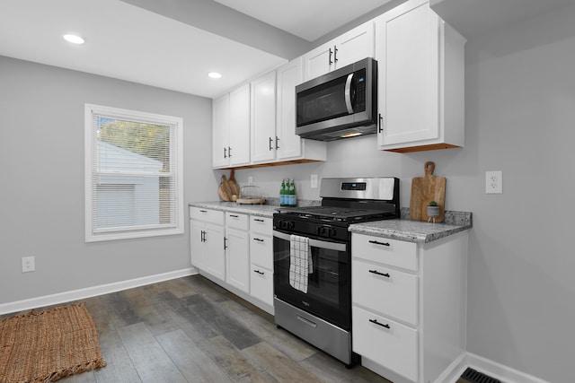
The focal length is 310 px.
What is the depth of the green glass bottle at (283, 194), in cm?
323.2
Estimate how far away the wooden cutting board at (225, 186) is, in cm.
413.3
